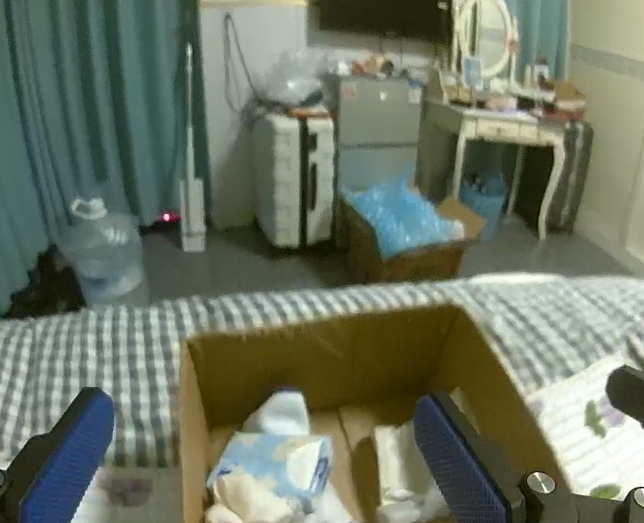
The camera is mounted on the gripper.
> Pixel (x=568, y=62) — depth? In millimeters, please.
I'd estimate 2173 mm.
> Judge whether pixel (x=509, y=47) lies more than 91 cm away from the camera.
yes
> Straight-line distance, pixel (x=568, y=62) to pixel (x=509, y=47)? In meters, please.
~0.58 m
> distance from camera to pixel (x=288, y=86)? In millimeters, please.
It's 1596 mm away.
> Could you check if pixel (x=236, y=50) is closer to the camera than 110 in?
yes
